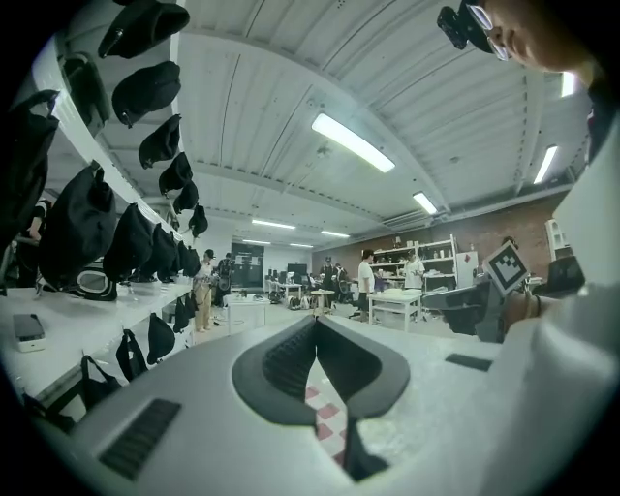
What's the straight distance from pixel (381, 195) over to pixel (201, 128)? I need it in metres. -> 3.41 m.
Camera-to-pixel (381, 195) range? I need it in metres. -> 3.00 m.
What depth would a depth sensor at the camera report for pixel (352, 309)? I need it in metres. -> 4.16 m.
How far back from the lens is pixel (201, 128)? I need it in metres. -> 1.28 m.
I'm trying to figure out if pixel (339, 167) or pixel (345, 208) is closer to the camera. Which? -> Pixel (339, 167).
